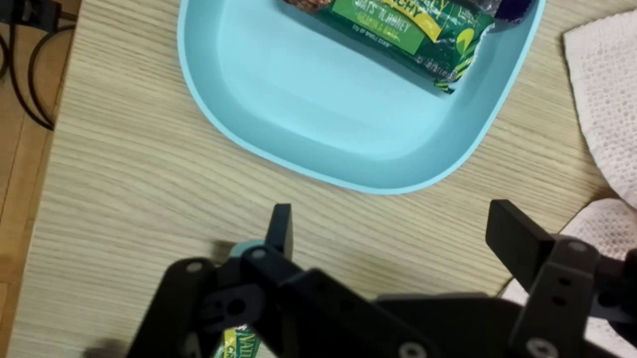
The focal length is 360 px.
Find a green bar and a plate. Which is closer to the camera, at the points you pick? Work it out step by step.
Green bar: at (385, 27), depth ≈ 19.8 cm
Plate: at (338, 104), depth ≈ 23.5 cm
Compare the depths: 19.8 < 23.5
Closer to the camera: green bar
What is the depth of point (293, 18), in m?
0.220
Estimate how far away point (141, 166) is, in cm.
23.2
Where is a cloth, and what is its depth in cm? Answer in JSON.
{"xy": [604, 94], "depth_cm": 25.0}
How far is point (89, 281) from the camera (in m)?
0.247
